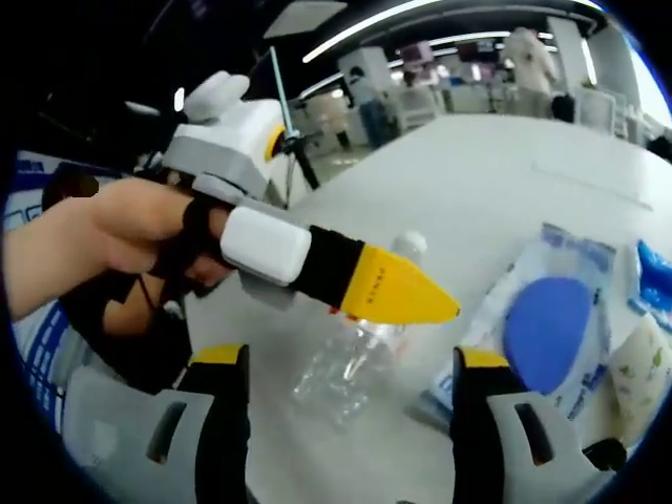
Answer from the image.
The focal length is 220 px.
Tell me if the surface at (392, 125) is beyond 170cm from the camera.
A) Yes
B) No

A

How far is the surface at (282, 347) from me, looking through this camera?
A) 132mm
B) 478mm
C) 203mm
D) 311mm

C

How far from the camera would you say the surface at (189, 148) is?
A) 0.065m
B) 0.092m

B

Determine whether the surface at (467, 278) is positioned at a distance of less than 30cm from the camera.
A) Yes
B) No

A

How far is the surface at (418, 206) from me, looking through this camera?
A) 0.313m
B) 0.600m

A

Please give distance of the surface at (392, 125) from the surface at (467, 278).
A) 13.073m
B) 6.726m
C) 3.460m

C

